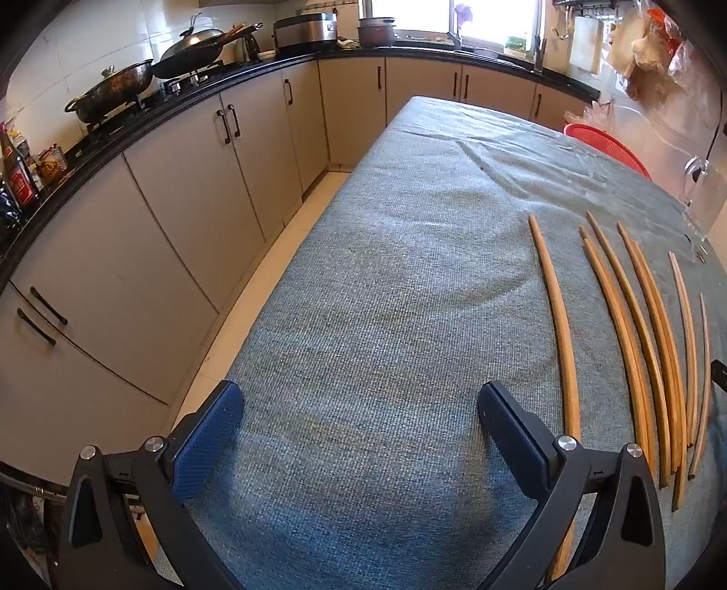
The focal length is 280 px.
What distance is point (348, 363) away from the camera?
11.8 centimetres

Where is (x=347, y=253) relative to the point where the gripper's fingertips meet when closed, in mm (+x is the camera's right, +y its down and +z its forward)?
(-7, -63, 25)

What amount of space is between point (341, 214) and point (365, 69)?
138.2 cm

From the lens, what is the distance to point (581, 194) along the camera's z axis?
8.33 inches

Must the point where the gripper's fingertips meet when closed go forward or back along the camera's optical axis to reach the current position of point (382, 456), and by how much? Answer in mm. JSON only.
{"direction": "back", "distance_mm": 36}

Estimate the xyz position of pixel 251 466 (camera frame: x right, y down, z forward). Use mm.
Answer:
(-44, 65, 91)

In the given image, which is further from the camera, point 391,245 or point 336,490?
point 391,245

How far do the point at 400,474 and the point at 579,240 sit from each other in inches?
8.27

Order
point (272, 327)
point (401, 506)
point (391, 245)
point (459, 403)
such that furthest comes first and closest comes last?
point (391, 245) > point (272, 327) > point (459, 403) > point (401, 506)

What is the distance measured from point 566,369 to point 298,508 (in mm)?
134

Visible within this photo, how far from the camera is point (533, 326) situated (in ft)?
0.413

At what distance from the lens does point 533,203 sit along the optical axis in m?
0.192

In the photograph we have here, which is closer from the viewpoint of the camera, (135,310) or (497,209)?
(497,209)

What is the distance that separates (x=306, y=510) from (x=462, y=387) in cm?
8.1

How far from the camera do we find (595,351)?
0.114 meters

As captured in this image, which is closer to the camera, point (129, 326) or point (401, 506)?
point (401, 506)

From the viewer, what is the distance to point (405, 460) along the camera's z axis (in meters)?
0.093

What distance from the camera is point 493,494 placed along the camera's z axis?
8.1cm

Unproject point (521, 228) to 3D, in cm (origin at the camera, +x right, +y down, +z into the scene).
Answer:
(11.6, -5.4, 17.2)

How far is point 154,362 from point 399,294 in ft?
2.777

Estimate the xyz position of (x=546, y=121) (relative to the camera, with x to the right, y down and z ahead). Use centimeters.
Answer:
(91.1, -89.1, 92.0)

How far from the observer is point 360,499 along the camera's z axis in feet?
0.278

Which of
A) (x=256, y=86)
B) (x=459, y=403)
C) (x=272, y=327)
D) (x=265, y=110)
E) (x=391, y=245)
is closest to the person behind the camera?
(x=459, y=403)

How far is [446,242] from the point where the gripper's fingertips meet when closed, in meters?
0.094

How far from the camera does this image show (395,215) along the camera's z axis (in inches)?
6.95

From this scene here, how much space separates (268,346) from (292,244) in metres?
1.189

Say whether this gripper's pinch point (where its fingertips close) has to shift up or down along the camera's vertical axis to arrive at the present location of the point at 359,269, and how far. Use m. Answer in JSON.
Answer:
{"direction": "up", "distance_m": 0.052}
